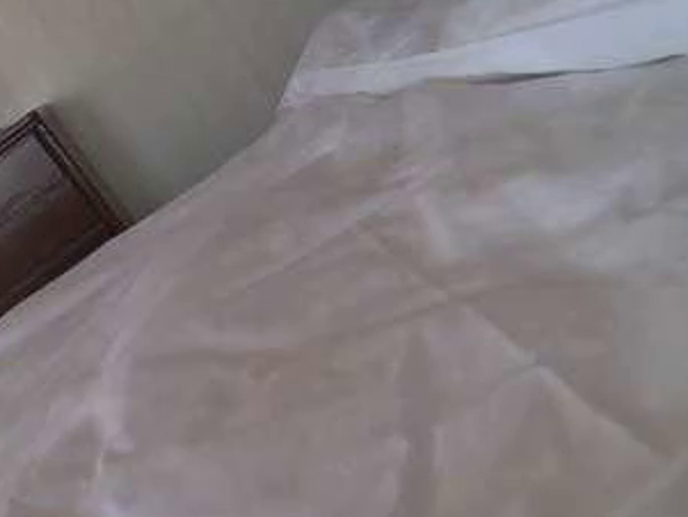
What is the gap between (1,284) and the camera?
9.416ft

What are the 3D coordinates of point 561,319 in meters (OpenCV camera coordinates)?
(0.104, 0.031, 0.451)

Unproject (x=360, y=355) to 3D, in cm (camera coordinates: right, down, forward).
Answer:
(0.9, 5.9, 54.1)

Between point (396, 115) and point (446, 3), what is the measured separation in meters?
0.232

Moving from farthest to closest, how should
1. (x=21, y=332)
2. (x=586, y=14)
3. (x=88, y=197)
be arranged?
(x=88, y=197)
(x=21, y=332)
(x=586, y=14)

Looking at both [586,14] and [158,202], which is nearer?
[586,14]

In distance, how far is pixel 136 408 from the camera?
63.8cm

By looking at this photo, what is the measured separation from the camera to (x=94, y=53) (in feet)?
10.678

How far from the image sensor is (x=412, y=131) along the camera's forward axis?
0.845 metres

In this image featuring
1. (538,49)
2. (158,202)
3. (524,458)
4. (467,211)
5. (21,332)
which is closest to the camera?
(524,458)

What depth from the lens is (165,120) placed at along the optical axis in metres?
3.359

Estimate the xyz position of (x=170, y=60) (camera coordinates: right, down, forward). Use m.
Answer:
(-0.643, -0.720, 3.326)

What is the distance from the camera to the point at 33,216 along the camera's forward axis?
285.4 cm

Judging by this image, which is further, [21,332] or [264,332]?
[21,332]

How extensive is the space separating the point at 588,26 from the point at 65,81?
2839 mm

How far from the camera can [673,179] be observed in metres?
0.488

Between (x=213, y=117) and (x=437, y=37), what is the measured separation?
98.22 inches

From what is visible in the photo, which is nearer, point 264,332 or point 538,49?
point 264,332

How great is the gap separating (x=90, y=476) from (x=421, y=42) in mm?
642

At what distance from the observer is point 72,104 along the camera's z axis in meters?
3.267

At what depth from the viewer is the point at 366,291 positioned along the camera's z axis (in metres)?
0.614

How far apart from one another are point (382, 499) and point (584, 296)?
0.466ft

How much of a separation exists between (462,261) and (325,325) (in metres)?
0.099
